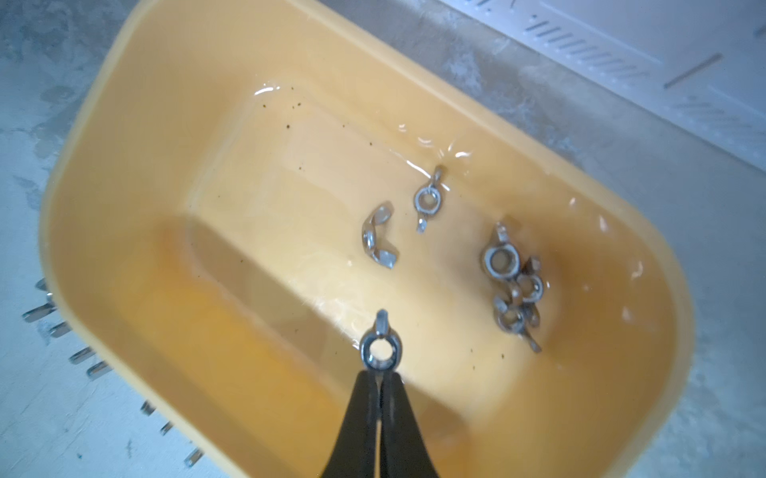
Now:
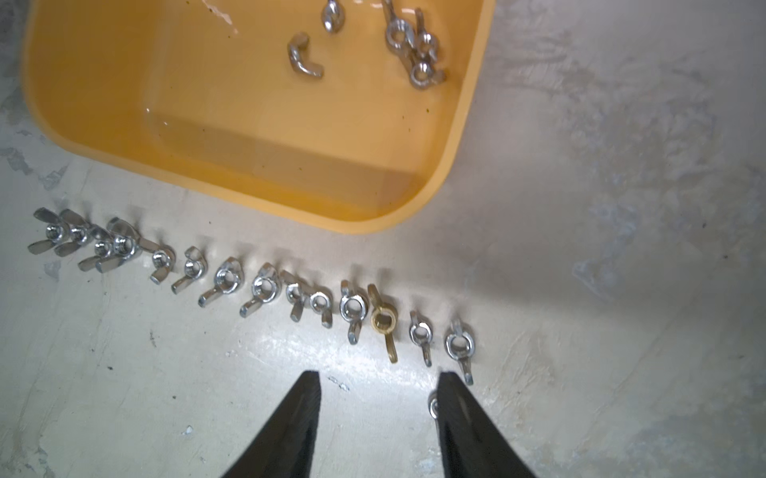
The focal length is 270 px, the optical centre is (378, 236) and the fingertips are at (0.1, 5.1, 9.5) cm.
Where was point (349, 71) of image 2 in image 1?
[426, 271]
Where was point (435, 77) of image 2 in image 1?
[525, 334]
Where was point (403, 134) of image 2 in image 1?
[466, 370]
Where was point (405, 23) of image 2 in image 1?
[514, 252]
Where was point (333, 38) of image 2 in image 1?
[420, 223]
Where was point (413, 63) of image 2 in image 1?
[505, 298]
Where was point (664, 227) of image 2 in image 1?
out of view
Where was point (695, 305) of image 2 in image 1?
out of view
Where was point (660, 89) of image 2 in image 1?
out of view
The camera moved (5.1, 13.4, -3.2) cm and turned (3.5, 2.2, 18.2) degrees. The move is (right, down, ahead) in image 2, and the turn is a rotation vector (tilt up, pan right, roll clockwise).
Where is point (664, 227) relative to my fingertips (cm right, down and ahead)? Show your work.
Match in image 1: out of view, so can't triangulate
Depth by eye ≈ 17.8 cm
Right of the camera = (x − centre x) × depth / focal length = (664 − 378) × 17.8 / 270 = 18.9 cm
Down from the camera = (y − centre y) × depth / focal length = (227 − 236) × 17.8 / 270 = -0.6 cm
From the fingertips = (right, down, depth) − fingertips = (18.9, -0.6, 17.8) − (0.1, 5.1, 9.5) = (18.8, -5.7, 8.3) cm
Between the fingers? no
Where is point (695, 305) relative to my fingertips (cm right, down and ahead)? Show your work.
Match in image 1: out of view, so can't triangulate
Depth by eye ≈ 17.5 cm
Right of the camera ≈ 20.7 cm
Down from the camera ≈ 4.2 cm
From the fingertips = (right, down, depth) − fingertips = (20.7, 4.2, 17.5) − (0.1, 5.1, 9.5) = (20.6, -0.9, 8.0) cm
Between the fingers? no
